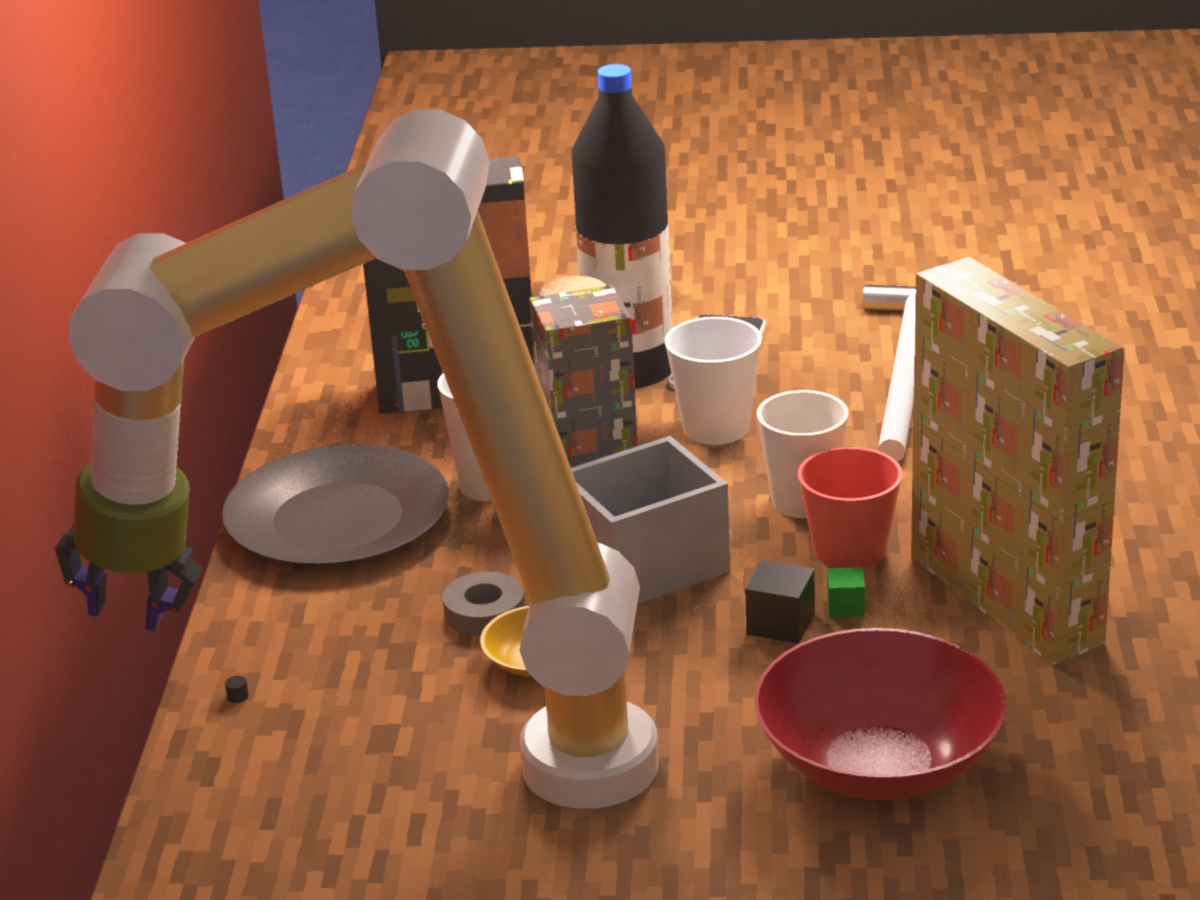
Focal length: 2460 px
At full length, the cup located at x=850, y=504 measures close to 0.11 m.
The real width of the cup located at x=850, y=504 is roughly 0.07 m.
